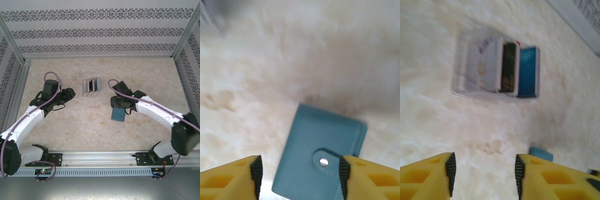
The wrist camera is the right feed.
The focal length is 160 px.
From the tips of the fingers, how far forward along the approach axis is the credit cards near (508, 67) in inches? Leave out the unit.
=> 7.5
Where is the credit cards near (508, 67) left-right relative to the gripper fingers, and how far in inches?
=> right 1.5
